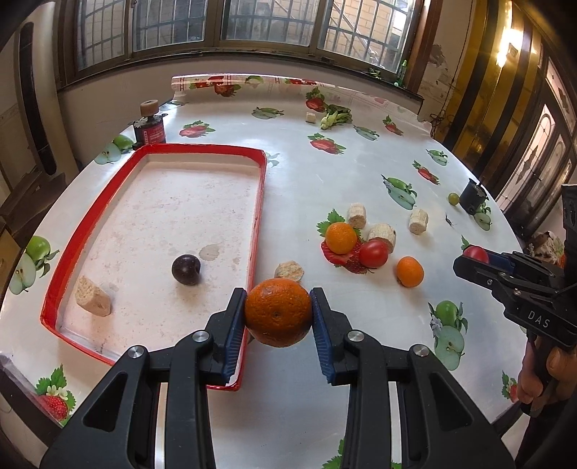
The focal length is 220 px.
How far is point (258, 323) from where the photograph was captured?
0.099 m

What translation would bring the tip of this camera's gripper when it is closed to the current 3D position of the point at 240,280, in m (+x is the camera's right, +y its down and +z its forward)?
(-0.034, 0.007, 0.074)

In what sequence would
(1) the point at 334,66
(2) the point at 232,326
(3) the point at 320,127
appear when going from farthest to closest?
1. (1) the point at 334,66
2. (3) the point at 320,127
3. (2) the point at 232,326

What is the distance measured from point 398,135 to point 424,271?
0.532 m

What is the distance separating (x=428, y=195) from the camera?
0.368 m

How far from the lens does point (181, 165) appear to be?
0.308m

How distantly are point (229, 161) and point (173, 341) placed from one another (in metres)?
0.258

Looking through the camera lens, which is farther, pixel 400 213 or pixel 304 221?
pixel 400 213

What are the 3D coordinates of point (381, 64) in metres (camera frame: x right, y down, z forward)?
(0.735, -1.210, 1.078)

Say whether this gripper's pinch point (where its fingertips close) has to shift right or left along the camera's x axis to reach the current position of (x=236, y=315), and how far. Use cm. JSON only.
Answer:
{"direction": "left", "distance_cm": 1.8}

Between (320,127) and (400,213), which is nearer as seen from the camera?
(400,213)

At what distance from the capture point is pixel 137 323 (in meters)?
0.159

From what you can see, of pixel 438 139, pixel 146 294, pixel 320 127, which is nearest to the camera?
pixel 146 294

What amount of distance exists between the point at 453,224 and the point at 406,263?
22.5 centimetres

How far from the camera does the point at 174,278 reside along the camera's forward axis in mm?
194

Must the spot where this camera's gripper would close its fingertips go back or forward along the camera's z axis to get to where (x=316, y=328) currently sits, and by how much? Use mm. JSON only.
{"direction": "back", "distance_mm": 33}

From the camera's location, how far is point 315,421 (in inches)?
5.13

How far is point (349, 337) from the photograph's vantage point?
0.253 feet

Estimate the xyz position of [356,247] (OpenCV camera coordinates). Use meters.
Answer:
(0.095, 0.013, 0.254)

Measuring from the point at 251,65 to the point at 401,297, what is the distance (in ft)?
4.481

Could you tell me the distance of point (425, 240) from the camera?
281 mm

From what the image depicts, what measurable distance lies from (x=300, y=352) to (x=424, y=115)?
65.78 inches

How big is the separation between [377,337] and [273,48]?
1501 millimetres

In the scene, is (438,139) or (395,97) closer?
(395,97)

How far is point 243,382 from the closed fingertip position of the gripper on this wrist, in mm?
86

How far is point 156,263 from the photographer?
0.200 m

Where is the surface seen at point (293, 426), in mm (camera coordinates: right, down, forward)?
(12, 148, 126)
